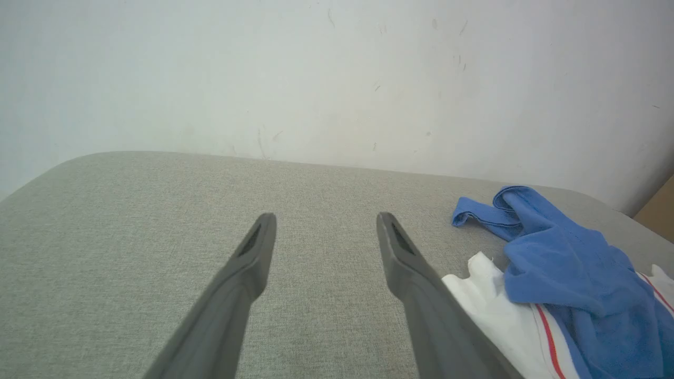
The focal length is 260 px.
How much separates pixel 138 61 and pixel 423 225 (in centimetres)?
55.5

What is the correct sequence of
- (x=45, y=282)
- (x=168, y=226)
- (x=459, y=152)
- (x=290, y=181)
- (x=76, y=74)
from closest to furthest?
(x=45, y=282)
(x=168, y=226)
(x=290, y=181)
(x=76, y=74)
(x=459, y=152)

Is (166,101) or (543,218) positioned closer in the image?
(543,218)

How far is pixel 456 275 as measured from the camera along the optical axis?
0.252 m

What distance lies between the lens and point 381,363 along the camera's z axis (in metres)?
0.178

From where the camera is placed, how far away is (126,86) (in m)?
0.475

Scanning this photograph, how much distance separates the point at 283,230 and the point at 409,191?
0.213m

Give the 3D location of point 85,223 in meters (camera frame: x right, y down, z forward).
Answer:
(-0.245, 0.038, 0.245)

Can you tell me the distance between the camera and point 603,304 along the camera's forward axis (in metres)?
0.212

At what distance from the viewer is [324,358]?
0.574ft

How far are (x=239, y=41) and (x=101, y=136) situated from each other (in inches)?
13.65

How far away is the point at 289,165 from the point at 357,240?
204mm

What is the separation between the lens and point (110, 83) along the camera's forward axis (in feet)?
1.534

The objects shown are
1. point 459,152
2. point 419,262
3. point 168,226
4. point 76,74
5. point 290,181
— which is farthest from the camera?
point 459,152

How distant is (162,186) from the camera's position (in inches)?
12.44

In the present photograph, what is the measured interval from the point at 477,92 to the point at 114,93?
74.9cm

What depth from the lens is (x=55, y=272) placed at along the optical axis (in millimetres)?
196

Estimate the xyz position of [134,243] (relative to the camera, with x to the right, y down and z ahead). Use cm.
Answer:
(-18.2, 5.4, 23.1)

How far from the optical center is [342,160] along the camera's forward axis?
24.67 inches

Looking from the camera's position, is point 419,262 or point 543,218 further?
point 543,218

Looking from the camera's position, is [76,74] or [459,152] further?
[459,152]

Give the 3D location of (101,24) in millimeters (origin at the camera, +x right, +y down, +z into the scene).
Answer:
(-397, -273, 417)

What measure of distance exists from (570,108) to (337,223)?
2.379 feet
